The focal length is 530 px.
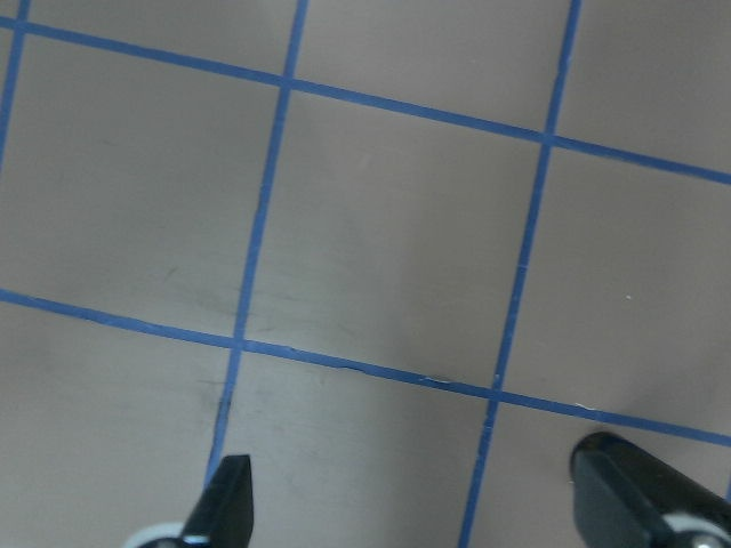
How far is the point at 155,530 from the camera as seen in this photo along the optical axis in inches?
19.21

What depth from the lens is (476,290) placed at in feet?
1.592

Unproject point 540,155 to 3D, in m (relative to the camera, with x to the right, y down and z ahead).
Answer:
(0.155, -0.107, 0.482)

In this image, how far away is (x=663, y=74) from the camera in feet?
1.578

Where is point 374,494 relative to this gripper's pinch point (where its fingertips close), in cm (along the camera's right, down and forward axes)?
(-0.8, 14.8, 33.0)

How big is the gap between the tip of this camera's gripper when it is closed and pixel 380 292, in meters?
0.325

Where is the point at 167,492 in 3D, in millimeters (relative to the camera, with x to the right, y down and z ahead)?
(-187, 203, 487)

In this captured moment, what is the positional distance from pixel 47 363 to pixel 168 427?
124mm

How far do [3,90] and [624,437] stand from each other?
0.648m

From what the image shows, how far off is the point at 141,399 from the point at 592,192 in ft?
1.490

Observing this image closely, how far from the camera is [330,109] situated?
476mm

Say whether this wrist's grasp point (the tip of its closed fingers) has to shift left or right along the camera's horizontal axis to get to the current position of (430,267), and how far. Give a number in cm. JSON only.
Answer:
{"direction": "right", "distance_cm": 4.3}

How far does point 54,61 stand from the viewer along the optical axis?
46.9 centimetres

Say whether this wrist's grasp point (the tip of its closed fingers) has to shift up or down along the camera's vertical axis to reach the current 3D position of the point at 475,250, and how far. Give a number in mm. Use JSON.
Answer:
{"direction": "up", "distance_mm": 79}

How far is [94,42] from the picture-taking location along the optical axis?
1.538 feet

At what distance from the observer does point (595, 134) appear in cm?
48.2

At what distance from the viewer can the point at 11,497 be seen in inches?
19.07

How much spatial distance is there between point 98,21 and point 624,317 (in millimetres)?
546

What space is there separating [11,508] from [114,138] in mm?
354

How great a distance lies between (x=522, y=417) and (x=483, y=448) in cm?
4.6

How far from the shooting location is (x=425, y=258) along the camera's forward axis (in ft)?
1.585

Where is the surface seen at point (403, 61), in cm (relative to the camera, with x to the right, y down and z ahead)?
(3.0, -19.1, 47.5)
